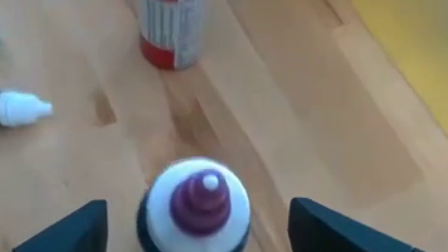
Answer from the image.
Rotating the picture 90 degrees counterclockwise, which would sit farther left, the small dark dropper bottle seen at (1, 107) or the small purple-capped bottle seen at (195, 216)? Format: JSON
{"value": "the small dark dropper bottle"}
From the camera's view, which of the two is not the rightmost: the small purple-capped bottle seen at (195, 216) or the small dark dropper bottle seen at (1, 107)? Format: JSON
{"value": "the small dark dropper bottle"}
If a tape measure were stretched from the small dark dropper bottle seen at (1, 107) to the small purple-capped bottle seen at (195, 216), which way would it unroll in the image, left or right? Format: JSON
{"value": "right"}
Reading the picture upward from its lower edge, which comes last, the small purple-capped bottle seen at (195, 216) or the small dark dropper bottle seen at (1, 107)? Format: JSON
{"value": "the small dark dropper bottle"}
